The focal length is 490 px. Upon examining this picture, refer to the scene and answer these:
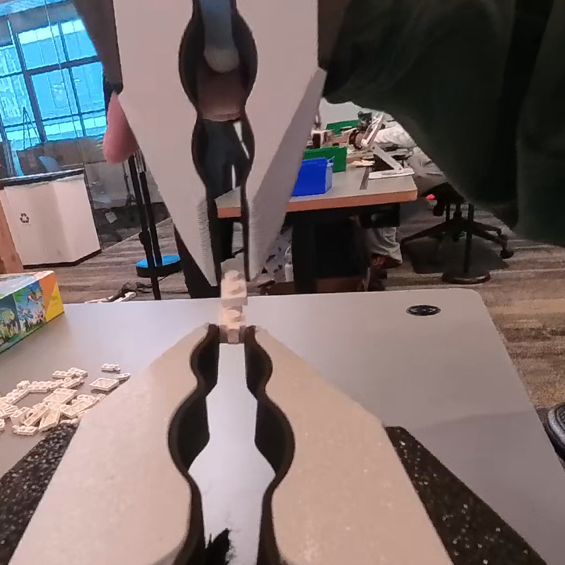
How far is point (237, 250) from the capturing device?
2.88m

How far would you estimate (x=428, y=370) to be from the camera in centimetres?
43.3

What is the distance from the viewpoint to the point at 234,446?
338 millimetres

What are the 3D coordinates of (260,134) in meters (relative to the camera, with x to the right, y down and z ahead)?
(-0.008, -0.041, 0.160)

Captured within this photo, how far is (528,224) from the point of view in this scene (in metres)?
0.31

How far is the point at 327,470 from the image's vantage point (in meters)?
0.08

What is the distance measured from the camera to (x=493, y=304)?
2531 mm

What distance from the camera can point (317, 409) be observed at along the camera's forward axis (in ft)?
0.32

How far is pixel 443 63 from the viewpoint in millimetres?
270

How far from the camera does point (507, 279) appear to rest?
2.85m

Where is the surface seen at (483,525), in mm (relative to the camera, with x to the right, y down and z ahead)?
(30, 38, 74)
